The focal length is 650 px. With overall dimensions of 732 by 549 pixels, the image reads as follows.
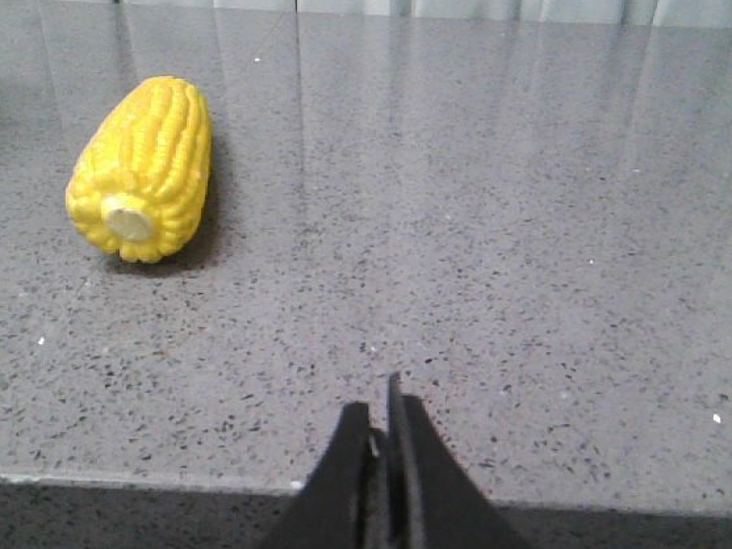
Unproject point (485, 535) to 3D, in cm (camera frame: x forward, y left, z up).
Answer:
(7.3, -1.3, -2.9)

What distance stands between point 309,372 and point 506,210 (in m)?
0.15

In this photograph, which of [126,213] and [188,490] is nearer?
[188,490]

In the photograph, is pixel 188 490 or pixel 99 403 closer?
pixel 188 490

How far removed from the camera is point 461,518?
76 millimetres

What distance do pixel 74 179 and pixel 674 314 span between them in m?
0.24

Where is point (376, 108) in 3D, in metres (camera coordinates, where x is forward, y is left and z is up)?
(0.455, -0.007, 0.117)

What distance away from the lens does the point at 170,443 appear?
0.19 m

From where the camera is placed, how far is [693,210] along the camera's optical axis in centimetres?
33.3

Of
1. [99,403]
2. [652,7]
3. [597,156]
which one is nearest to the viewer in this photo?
[99,403]

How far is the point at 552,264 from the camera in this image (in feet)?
0.94

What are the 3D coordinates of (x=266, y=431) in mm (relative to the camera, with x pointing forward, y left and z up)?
(198, 30, -48)

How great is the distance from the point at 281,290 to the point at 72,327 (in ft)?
0.25

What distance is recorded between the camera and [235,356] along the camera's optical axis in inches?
8.93

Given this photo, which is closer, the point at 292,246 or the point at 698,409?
the point at 698,409

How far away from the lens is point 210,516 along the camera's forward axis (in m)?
0.18

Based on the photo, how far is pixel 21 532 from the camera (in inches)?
7.46

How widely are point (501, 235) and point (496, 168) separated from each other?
8.0 cm

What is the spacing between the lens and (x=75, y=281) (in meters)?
0.26

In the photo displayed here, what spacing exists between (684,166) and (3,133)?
40.4 centimetres

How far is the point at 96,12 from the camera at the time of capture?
0.68m

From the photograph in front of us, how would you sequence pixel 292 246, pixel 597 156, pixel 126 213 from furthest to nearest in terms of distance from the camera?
pixel 597 156 > pixel 292 246 > pixel 126 213

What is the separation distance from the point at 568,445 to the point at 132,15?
2.131 ft
